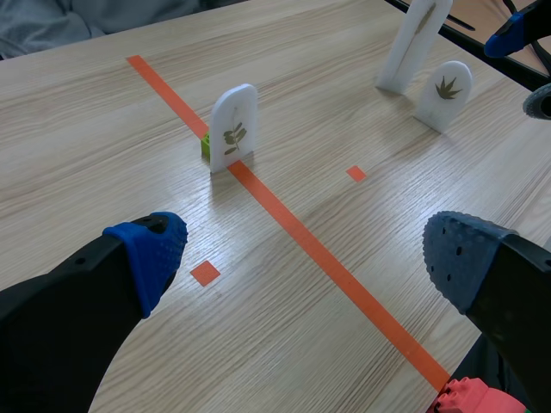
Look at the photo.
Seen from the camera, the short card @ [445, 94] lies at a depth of 0.443 meters.
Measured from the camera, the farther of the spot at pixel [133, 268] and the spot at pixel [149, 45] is the spot at pixel [149, 45].
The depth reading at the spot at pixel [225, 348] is 0.277 meters.
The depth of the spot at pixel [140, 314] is 0.098 meters.
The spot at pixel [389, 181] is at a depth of 0.407 meters.
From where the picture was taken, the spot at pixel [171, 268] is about 0.108 meters away.
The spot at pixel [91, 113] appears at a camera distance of 0.393 meters.
